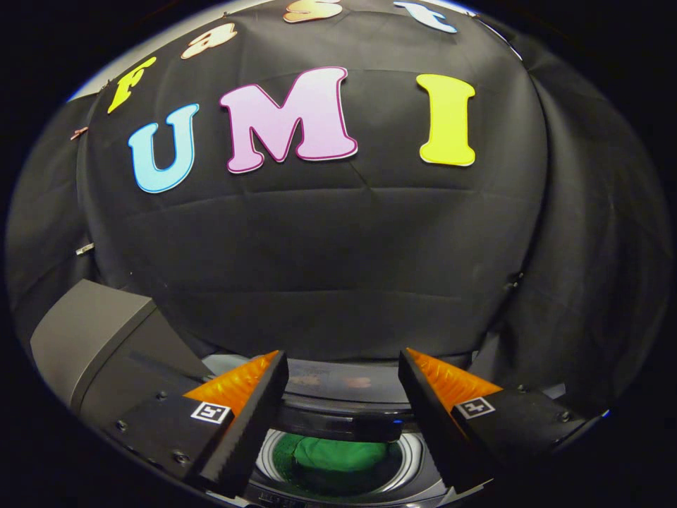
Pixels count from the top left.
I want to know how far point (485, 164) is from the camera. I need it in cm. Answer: 48.6 centimetres
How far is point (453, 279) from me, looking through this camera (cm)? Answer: 67.2 centimetres
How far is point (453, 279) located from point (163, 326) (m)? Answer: 0.746 metres
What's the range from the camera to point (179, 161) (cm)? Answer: 50.7 centimetres
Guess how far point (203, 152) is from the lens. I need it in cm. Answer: 50.1 centimetres
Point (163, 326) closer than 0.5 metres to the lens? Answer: yes
